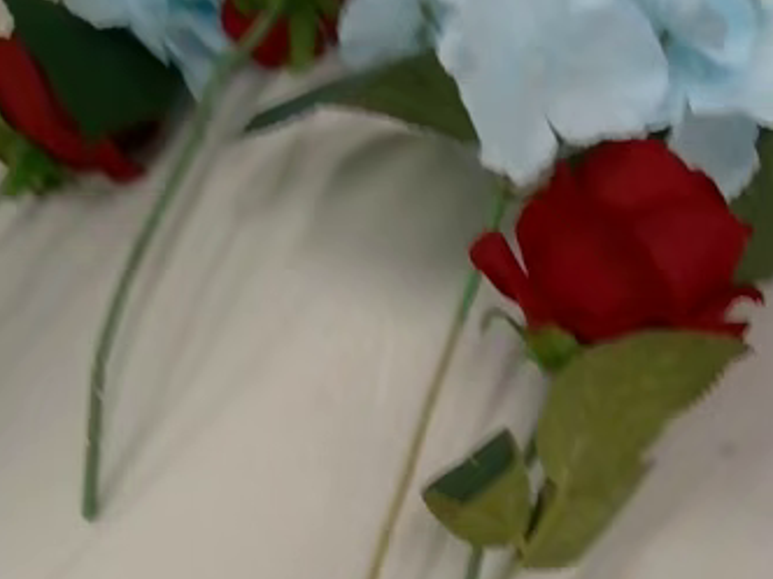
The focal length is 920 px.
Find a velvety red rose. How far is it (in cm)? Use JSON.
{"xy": [636, 236], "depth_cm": 25.4}
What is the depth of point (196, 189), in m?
0.419
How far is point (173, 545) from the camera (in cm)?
35.4
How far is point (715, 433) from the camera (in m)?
0.296
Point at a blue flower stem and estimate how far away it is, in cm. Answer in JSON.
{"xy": [98, 384], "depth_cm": 39.1}
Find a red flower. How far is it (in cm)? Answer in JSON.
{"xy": [8, 75], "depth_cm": 39.7}
